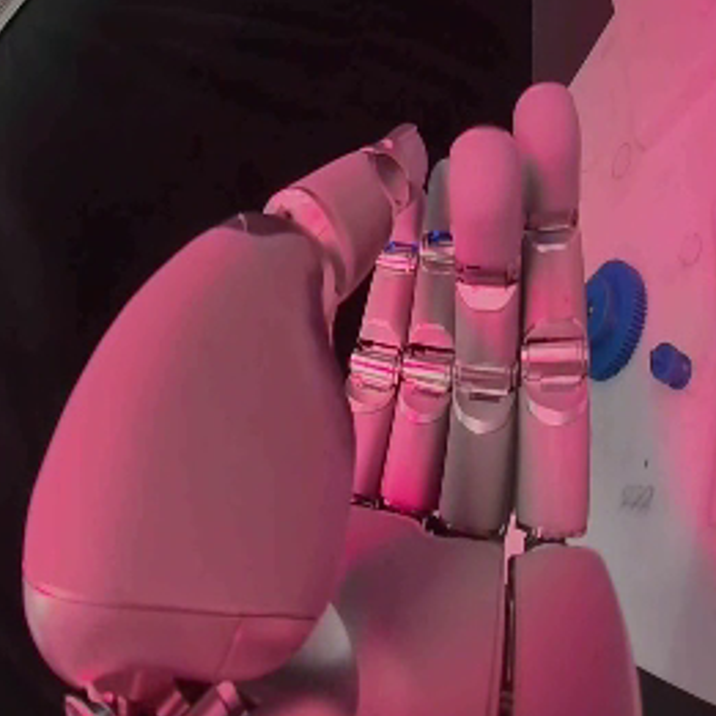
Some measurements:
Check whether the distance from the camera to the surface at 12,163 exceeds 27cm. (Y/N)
Y
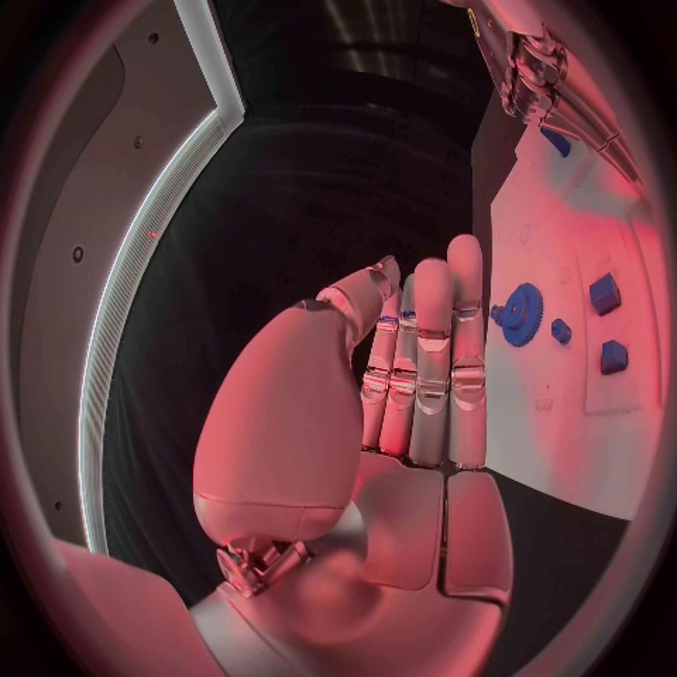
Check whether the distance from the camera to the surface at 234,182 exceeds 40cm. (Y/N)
Y
